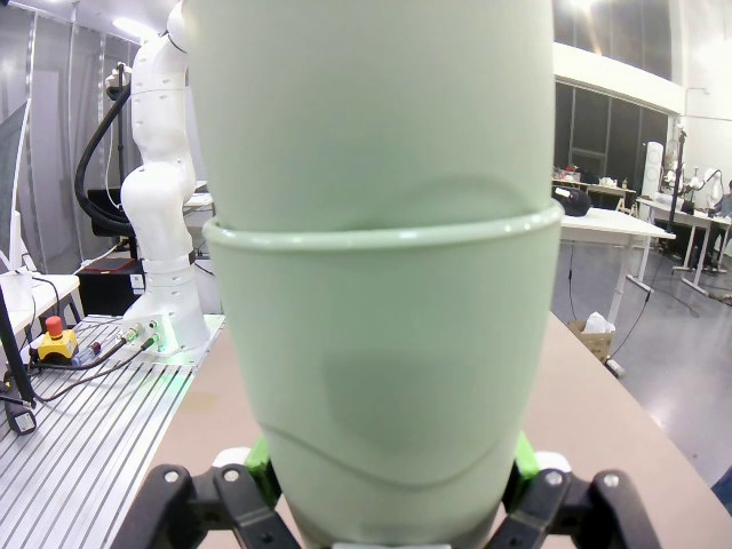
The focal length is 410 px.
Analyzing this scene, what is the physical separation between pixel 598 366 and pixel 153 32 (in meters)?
5.534

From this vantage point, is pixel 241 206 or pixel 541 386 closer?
pixel 241 206

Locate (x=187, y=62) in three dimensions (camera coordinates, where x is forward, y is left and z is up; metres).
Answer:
(0.656, 0.346, 0.436)

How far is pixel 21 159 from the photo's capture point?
100.94 inches

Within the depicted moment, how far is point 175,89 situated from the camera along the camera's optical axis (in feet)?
2.141

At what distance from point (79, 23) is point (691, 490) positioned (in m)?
5.248

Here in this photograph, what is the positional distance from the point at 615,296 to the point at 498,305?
2.654 meters

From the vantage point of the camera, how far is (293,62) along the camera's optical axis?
0.171 feet

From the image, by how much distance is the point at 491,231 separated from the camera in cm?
6.1

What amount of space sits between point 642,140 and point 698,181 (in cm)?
165.8

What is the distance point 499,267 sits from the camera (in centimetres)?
6.3

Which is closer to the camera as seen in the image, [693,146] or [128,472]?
[128,472]

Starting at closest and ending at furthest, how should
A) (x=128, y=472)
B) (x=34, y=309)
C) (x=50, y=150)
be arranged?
(x=128, y=472)
(x=34, y=309)
(x=50, y=150)

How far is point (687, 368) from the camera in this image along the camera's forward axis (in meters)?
2.154

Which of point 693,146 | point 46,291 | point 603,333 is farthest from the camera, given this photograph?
point 693,146

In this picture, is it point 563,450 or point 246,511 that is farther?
point 563,450

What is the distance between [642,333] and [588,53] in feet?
15.729

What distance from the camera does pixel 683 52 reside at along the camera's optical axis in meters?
4.404

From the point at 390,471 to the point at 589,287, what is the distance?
12.912 ft

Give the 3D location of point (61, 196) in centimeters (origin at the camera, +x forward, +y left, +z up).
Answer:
(331.5, 313.4, 94.2)

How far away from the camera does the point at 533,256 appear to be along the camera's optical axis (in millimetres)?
66

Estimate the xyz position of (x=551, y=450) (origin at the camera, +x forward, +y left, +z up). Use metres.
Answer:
(0.400, -0.206, -0.180)

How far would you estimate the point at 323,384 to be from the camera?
0.232ft
